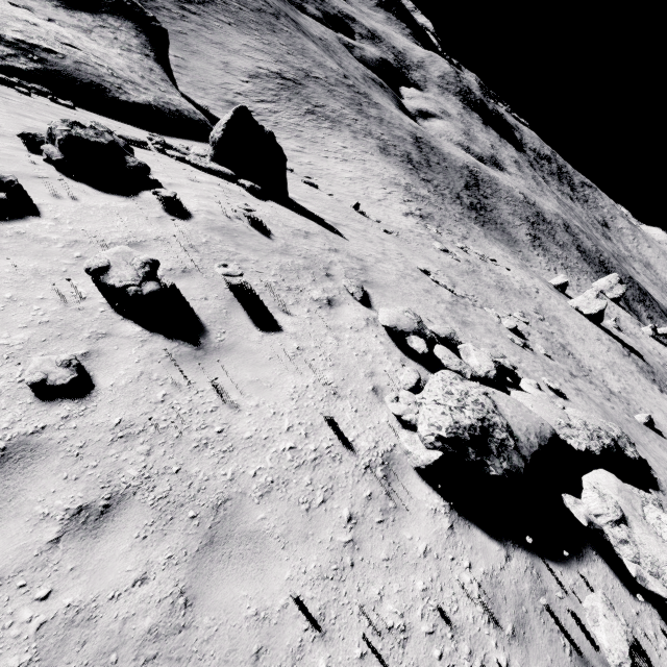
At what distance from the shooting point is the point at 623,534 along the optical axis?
448cm

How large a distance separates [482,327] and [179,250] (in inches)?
401

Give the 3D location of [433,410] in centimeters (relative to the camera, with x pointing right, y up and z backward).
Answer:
(141, -108, -472)

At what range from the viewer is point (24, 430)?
350 cm

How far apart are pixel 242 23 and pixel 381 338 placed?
72.3 m

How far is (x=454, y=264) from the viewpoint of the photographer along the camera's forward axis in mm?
22969

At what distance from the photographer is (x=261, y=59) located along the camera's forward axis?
165ft

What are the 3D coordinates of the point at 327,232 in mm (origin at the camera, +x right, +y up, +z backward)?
(-217, 3812, -12641)

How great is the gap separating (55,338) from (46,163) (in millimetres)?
5978

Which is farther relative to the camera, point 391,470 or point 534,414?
point 534,414

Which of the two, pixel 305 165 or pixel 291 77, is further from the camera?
pixel 291 77

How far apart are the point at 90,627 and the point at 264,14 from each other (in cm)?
8980

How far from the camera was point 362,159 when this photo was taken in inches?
1656

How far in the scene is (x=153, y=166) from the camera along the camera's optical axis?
10.5m

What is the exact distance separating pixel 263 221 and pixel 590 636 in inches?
409

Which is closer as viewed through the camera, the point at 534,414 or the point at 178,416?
the point at 178,416

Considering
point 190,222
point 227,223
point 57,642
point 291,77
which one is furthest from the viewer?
point 291,77

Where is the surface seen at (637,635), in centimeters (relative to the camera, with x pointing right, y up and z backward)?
(392, -389, -430)

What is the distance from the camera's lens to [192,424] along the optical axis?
13.5ft

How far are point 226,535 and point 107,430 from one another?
1765 mm

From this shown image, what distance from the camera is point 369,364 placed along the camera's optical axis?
620 centimetres

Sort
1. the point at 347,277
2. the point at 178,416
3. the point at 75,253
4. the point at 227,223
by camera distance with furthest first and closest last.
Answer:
the point at 347,277 > the point at 227,223 > the point at 75,253 > the point at 178,416

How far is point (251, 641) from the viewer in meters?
3.04
